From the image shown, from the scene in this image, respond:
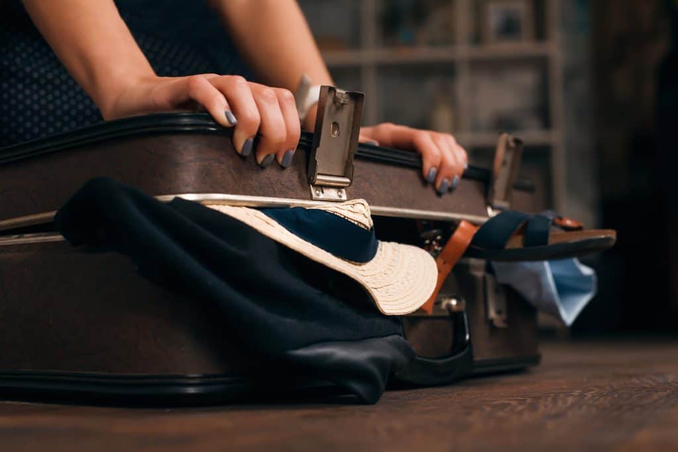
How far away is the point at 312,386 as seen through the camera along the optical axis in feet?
2.55

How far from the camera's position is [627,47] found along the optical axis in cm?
398

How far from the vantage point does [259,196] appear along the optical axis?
0.79 metres

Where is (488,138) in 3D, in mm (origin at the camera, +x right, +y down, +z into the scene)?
(693, -405, 3572)

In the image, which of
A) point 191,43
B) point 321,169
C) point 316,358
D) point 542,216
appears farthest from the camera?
point 191,43

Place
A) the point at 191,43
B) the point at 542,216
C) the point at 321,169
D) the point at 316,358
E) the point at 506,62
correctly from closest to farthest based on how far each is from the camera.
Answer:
the point at 316,358 < the point at 321,169 < the point at 542,216 < the point at 191,43 < the point at 506,62

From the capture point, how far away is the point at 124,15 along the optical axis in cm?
120

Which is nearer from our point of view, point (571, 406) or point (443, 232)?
point (571, 406)

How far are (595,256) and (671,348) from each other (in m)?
1.54

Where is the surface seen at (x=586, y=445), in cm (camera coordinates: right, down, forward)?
(17, 15, 52)

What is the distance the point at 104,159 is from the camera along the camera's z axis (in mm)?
778

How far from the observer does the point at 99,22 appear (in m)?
0.90

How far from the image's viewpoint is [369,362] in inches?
28.3

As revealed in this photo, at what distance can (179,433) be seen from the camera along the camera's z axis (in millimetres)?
577

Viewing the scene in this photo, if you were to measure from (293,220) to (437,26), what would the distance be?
3.30 metres

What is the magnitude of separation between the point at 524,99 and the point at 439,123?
1.70 feet

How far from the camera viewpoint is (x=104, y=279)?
29.7 inches

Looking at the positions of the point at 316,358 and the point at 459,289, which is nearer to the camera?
the point at 316,358

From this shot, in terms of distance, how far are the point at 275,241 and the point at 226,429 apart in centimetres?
21

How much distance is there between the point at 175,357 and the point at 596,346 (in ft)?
5.36

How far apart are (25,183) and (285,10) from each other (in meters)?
0.57

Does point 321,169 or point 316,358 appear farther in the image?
point 321,169

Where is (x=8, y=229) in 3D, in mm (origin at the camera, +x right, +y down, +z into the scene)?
(-378, 4, 885)
